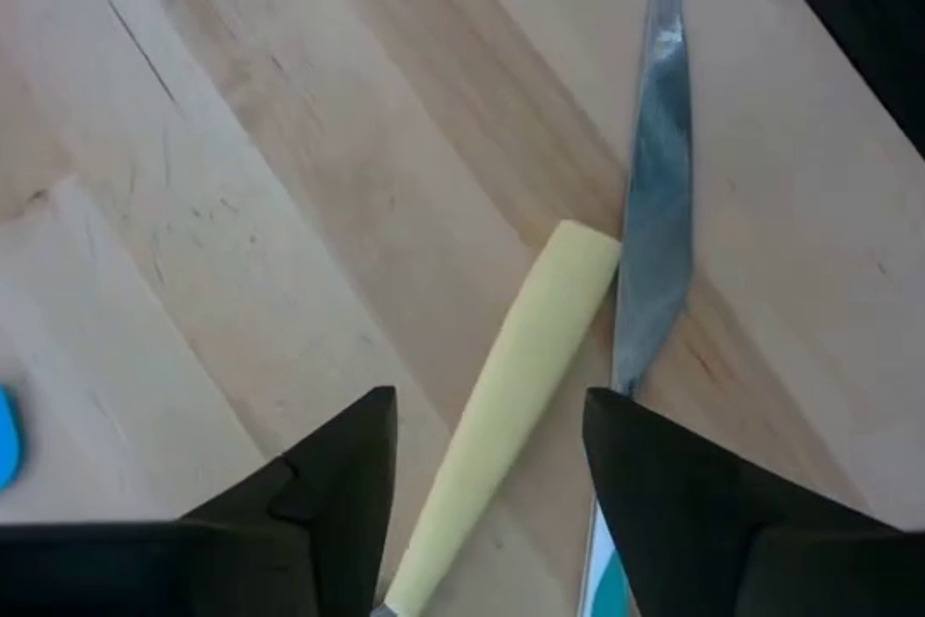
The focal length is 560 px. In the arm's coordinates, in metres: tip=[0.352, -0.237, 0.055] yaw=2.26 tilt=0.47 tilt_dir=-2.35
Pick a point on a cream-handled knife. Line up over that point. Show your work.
Cream-handled knife: pixel (509, 403)
Spot straight below the gripper: (488, 403)
Gap right in the image ≈ 0.005 m
Gap up in the image ≈ 0.000 m
Image right, in the arm's axes = (cos(yaw), sin(yaw)) = (cos(2.26), sin(2.26)) = (-0.636, 0.772)
Image up, in the arm's axes = (-sin(yaw), cos(yaw)) = (-0.772, -0.636)
Move = gap right * image right + gap up * image up = 0.005 * (-0.636, 0.772) + 0.000 * (-0.772, -0.636) = (-0.003, 0.004) m
Target = tip + move = (0.352, -0.237) + (-0.003, 0.004) = (0.349, -0.233) m
Distance to move = sqrt((-0.003)^2 + 0.004^2) = 0.005 m
Lined up before moving (within 0.02 m)? 0.005 < 0.02, so yes
